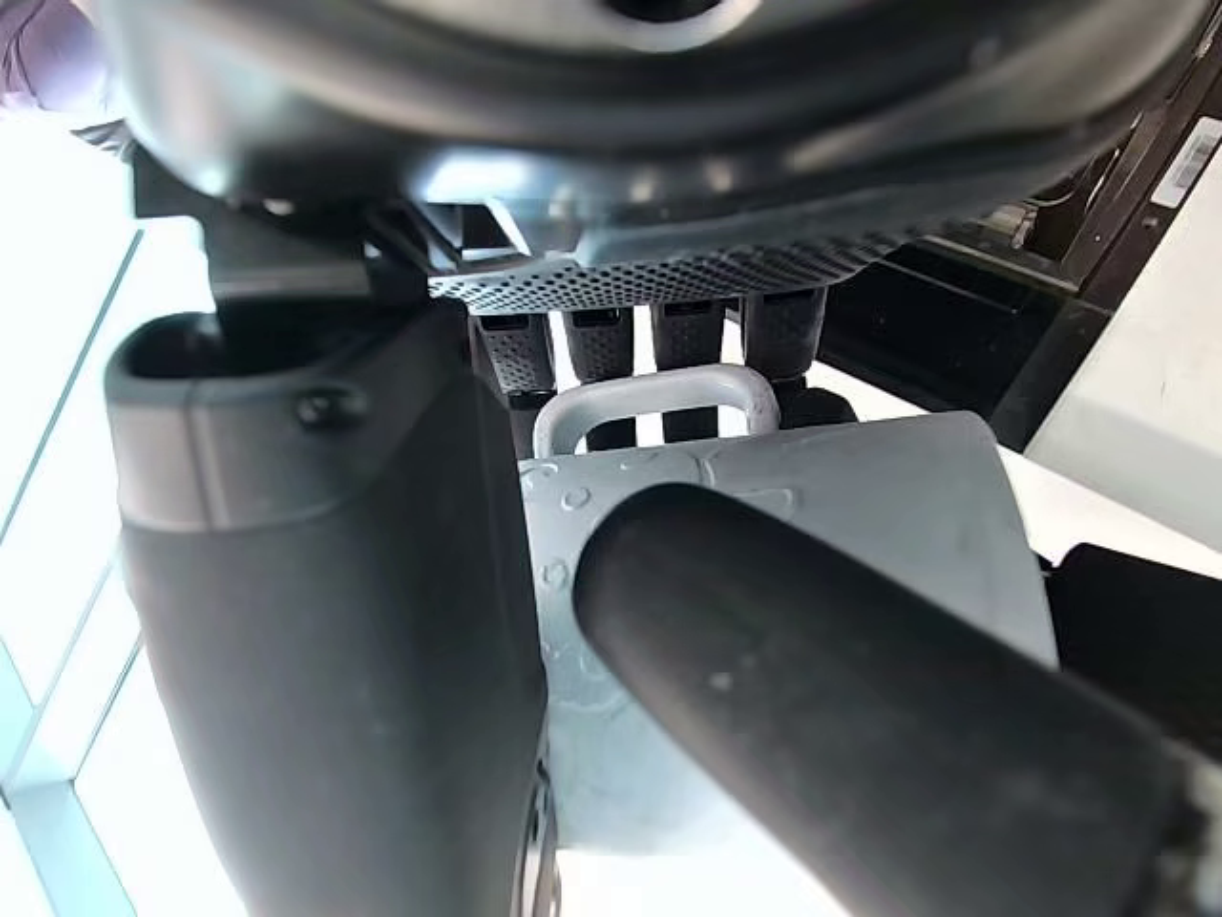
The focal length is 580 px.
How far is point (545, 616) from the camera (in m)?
0.08
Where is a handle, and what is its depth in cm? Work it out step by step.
Location: (575, 411)
Endpoints: (537, 421), (775, 395)
Size in the image = sqrt((775 - 537)**2 + (421 - 395)**2) = 239 px
Real size ~ 5.3 cm
Depth = focal length * real size / size in the image = 580 * 5.3 / 239 = 12.9 cm
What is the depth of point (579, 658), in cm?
7.5
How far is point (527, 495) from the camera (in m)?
0.09
